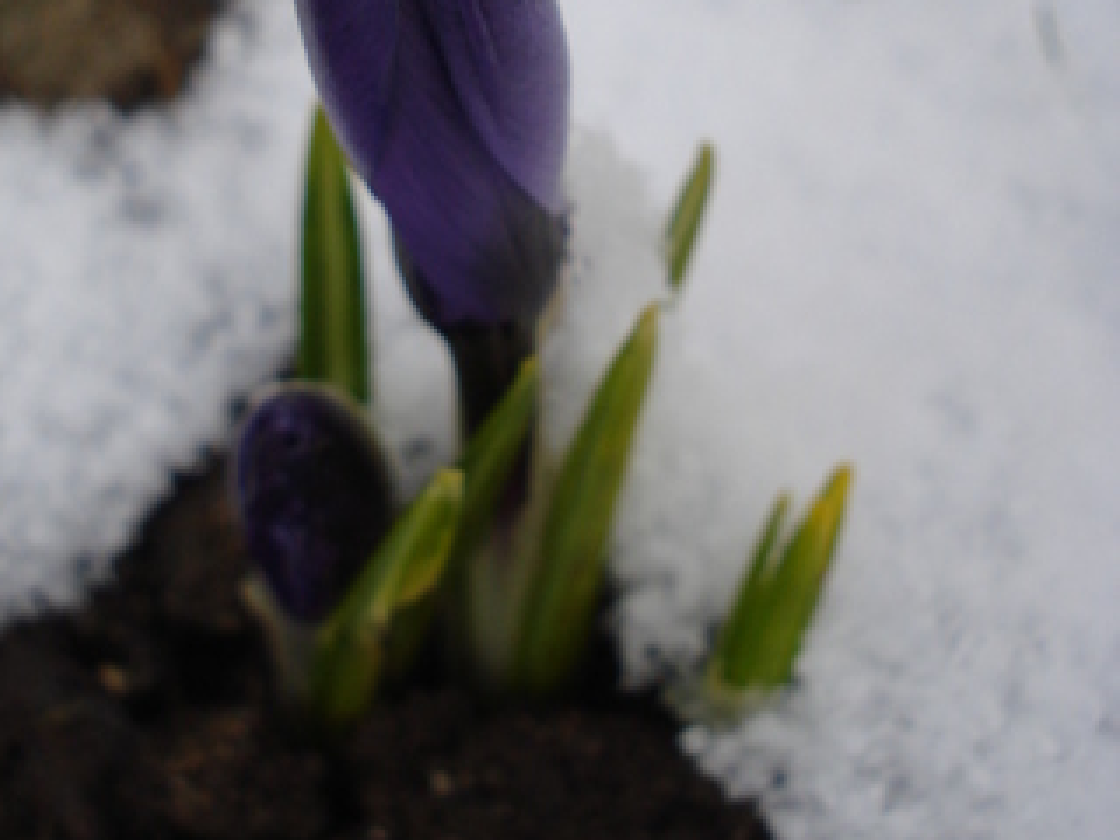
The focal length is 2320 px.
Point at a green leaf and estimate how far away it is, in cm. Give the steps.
Position in the image: (582, 519)
Edge pixels: (530, 694), (652, 302)
Size in pixels = √((652 − 530)² + (694 − 302)²) = 411 px
True size ≈ 2.3 cm
Depth = focal length × true size / size in pixels = 2320 × 2.3 / 411 = 13.0 cm
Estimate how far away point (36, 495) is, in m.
0.152
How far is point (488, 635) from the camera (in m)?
0.141
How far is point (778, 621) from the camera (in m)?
0.132
